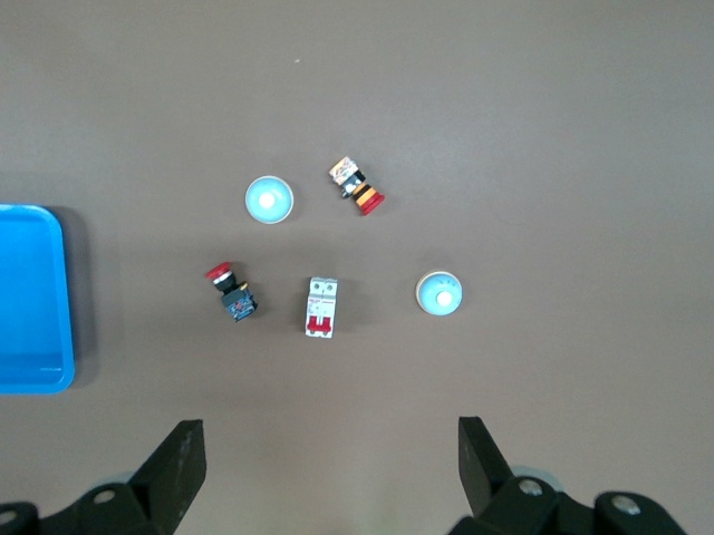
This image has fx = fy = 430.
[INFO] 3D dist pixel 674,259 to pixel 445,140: 38.3 centimeters.
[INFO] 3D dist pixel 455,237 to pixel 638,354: 34.1 centimeters.
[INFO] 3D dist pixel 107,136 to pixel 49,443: 46.6 centimeters.
